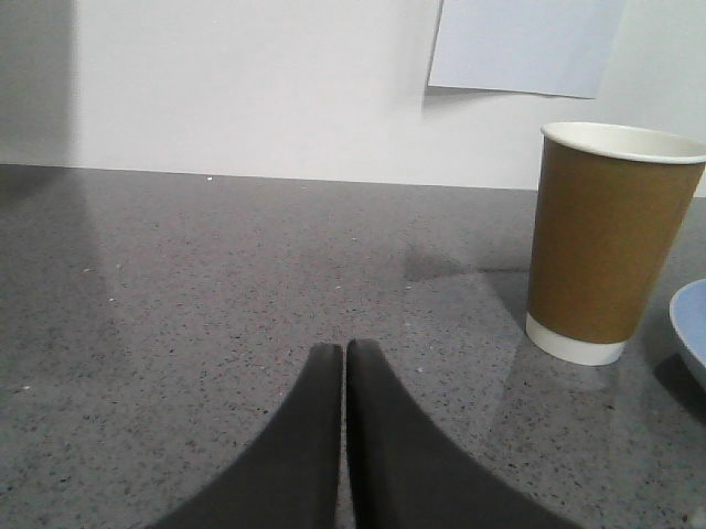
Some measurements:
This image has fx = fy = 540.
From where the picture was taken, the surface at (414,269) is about 41.8cm away.
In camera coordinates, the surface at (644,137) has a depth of 32.9cm.
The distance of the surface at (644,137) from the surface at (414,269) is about 17.5cm.
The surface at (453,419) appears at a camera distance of 26.2cm.
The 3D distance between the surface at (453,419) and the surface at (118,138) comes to 51.6cm.
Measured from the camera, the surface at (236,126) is 62.6cm away.
